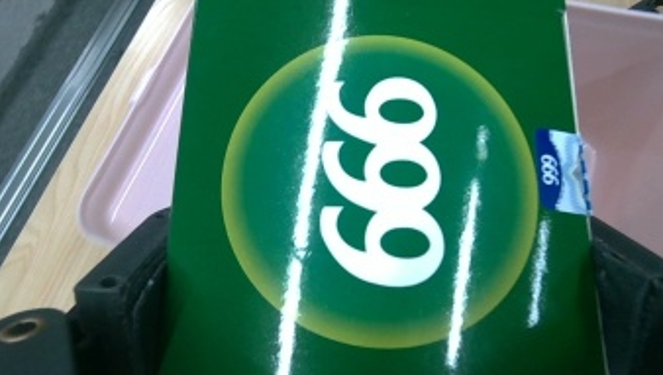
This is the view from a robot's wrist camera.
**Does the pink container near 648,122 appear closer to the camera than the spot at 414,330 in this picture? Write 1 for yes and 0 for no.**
0

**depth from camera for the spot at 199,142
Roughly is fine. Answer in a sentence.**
Along the camera's viewing axis, the spot at 199,142 is 0.08 metres out.

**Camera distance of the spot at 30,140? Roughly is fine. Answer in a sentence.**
From the lens, the spot at 30,140 is about 1.14 metres away.

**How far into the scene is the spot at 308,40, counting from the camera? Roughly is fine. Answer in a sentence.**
The z-distance from the camera to the spot at 308,40 is 0.08 metres.

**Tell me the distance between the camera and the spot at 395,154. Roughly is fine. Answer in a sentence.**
The spot at 395,154 sits 0.08 metres from the camera.

